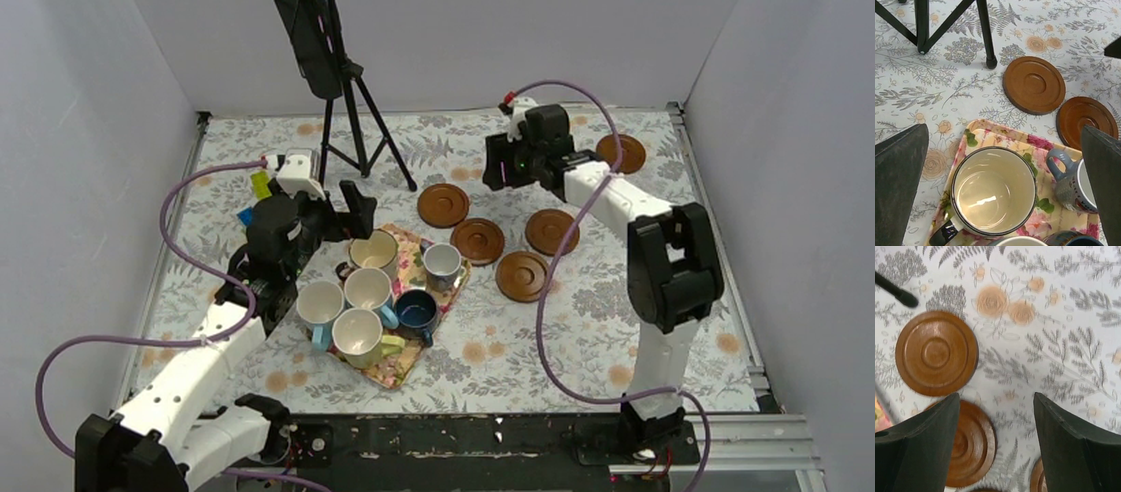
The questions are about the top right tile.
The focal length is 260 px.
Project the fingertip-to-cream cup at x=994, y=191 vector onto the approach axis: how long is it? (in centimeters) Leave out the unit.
4.6
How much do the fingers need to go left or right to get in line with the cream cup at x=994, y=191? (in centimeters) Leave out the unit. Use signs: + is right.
-1.6
